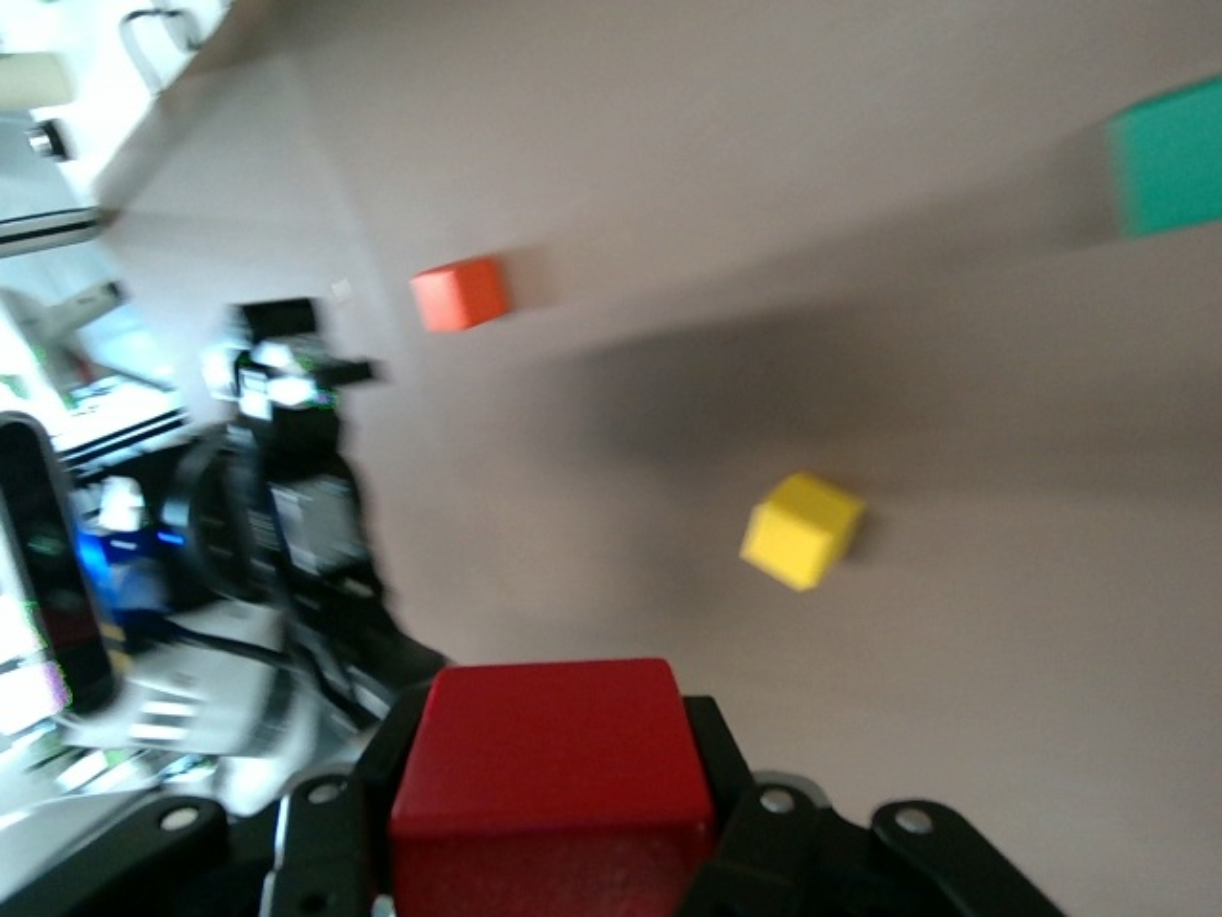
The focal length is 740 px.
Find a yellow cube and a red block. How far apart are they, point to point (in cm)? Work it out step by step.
Yellow cube: pixel (800, 532), depth ~ 46.6 cm
Red block: pixel (543, 765), depth ~ 12.1 cm
Offset in the image plane ~ 12.9 cm
Depth offset = 46.6 - 12.1 = 34.5 cm
Total distance = sqrt(offset in the image plane**2 + depth offset**2) = sqrt(12.9**2 + 34.5**2) = 36.8 cm
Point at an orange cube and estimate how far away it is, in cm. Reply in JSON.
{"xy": [463, 297], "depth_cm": 59.8}
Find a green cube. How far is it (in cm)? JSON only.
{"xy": [1169, 159], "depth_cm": 27.4}
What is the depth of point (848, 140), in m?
0.394
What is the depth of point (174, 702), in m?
0.317
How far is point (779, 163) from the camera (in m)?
0.423
